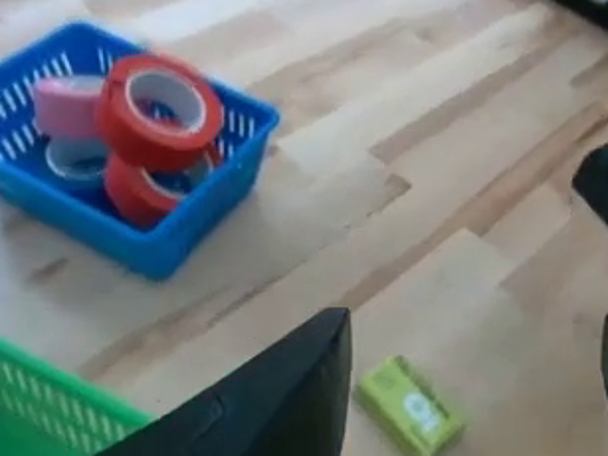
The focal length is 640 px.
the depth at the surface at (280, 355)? 8.8 cm, roughly.
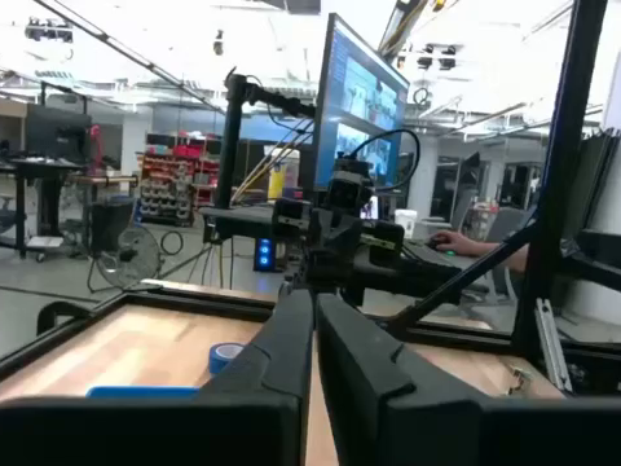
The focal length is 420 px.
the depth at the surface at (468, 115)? 451.4 cm, roughly.
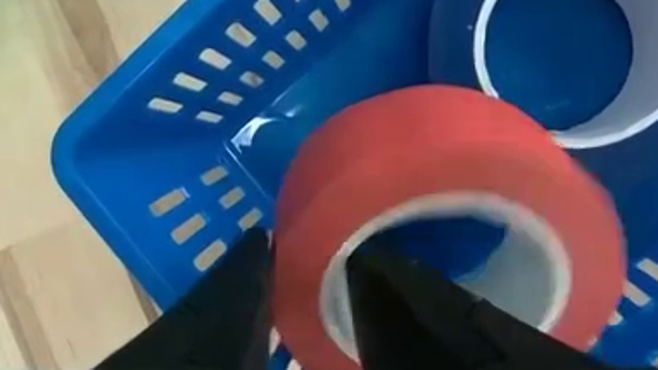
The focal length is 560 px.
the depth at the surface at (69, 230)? 15.9 cm, roughly.
